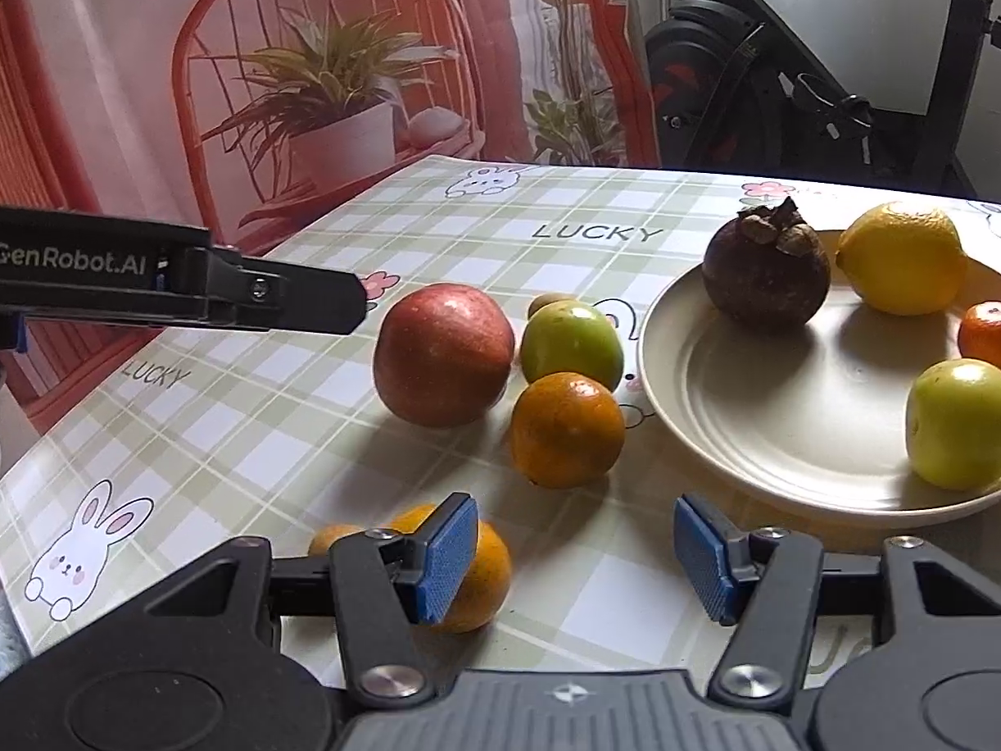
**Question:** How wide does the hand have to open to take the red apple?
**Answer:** Looks like 5.8 centimetres.

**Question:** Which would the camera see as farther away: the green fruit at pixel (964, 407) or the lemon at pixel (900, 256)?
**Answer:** the lemon

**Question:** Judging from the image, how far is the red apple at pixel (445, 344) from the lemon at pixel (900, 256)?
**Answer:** The distance is about 20.7 centimetres.

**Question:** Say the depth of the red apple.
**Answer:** That's 24.8 centimetres.

